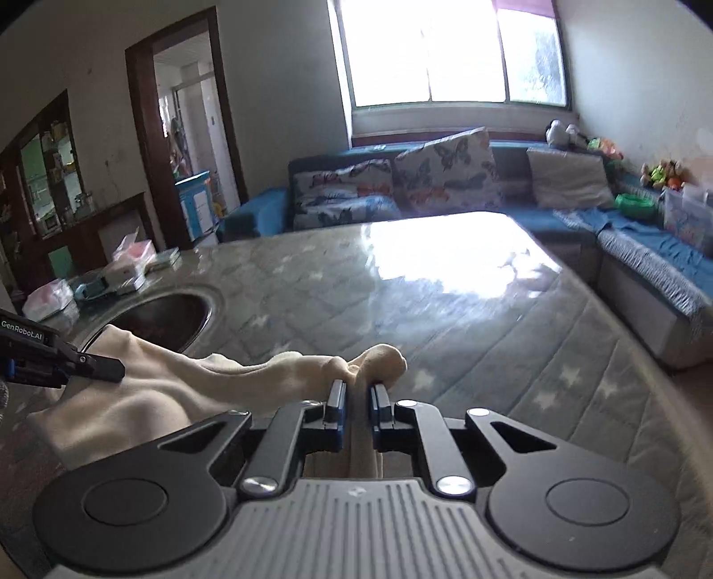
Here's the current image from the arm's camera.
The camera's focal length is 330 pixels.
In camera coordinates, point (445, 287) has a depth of 0.40 meters.
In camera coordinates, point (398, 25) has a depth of 2.04 meters.
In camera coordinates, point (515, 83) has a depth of 2.20 meters.
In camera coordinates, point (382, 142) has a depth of 2.25 meters.
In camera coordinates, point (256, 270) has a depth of 0.52 meters.
